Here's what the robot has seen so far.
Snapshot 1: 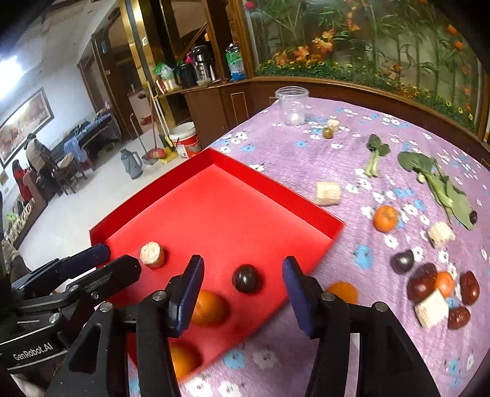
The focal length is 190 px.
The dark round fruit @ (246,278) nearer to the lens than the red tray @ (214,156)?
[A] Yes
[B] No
[A] Yes

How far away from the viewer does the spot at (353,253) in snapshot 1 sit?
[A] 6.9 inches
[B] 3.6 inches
[A] 6.9 inches

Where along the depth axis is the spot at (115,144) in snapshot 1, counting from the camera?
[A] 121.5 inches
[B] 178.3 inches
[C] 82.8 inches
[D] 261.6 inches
[A] 121.5 inches

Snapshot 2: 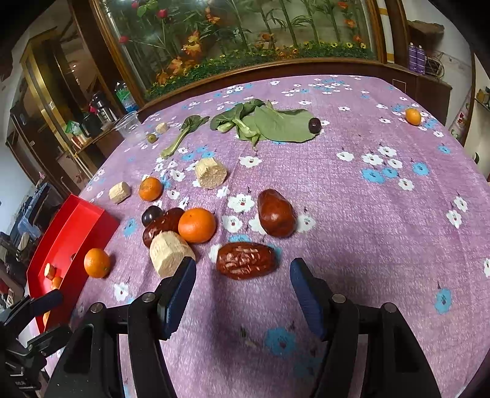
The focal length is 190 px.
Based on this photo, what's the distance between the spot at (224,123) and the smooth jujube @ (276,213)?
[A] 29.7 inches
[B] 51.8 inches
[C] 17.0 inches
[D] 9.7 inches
[D] 9.7 inches

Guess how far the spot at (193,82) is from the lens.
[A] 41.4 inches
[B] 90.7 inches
[A] 41.4 inches

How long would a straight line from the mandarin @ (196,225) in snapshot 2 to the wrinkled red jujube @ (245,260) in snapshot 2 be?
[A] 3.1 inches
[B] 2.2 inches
[B] 2.2 inches

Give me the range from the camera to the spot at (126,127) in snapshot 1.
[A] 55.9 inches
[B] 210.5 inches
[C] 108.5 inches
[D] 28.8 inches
[C] 108.5 inches

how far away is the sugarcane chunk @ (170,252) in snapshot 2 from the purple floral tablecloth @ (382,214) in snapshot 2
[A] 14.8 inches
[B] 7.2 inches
[B] 7.2 inches

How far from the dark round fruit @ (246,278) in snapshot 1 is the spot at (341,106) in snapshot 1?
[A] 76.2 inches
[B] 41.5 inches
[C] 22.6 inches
[C] 22.6 inches

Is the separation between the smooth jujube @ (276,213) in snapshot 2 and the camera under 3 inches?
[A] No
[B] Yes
[A] No

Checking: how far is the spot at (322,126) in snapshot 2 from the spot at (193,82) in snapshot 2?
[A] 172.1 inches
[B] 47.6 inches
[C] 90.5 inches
[B] 47.6 inches

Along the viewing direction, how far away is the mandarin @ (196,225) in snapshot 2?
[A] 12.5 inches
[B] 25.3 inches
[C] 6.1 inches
[C] 6.1 inches

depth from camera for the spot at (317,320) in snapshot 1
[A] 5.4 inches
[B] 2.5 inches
[B] 2.5 inches

